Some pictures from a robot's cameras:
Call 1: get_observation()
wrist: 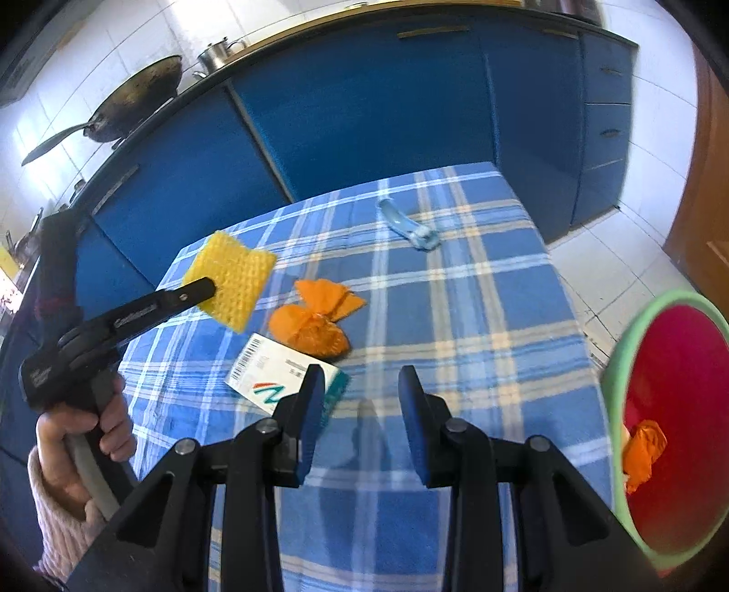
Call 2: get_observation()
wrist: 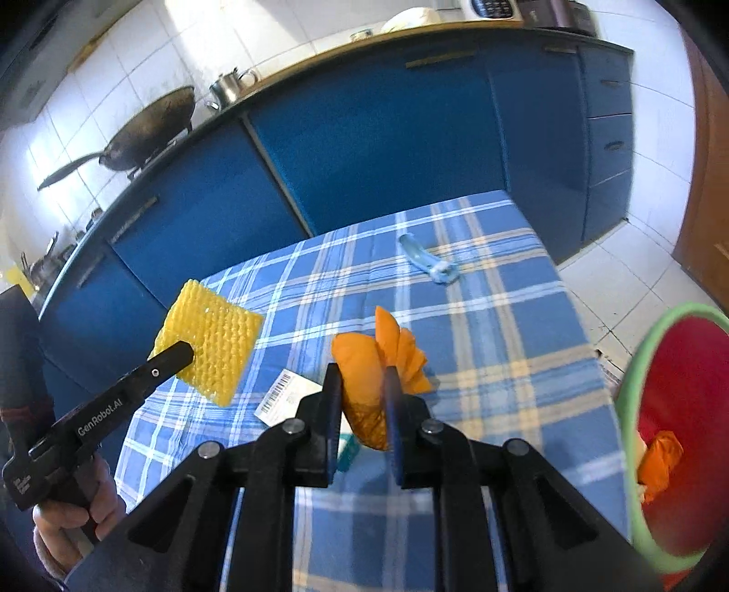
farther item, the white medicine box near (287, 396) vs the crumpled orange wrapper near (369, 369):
the white medicine box
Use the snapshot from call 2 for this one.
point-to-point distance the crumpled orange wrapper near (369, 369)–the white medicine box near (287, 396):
11.9 cm
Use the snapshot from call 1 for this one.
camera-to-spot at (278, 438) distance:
7.2 cm
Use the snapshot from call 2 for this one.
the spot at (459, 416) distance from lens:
16.6 cm
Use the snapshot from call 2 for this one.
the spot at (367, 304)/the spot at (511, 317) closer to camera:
the spot at (511, 317)
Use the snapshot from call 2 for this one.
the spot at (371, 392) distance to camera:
11.0 cm
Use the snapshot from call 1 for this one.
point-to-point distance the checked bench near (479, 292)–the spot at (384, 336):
7.9 cm
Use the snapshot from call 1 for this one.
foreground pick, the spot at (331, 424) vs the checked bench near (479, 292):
the spot at (331, 424)
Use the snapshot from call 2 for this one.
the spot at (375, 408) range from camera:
10.8 cm
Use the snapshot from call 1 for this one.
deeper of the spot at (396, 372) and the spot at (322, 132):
the spot at (322, 132)
